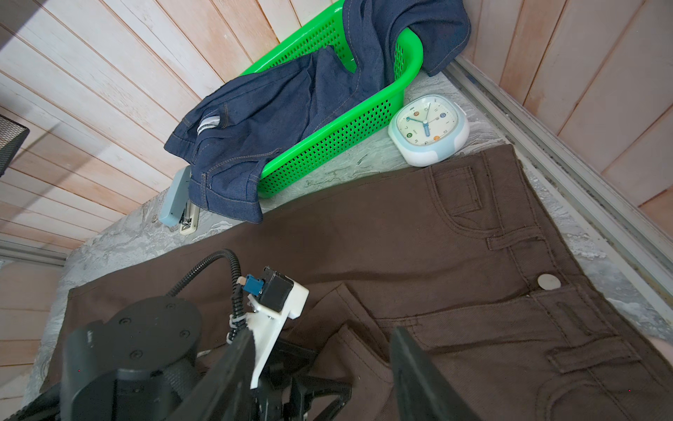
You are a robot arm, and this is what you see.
the pale waist button located at (x=549, y=281) forward separation from fingertips along the gripper's pointing direction (meters): 0.113
left/right shift for the pale waist button located at (x=549, y=281) (meters; use signs: + is right): 0.230
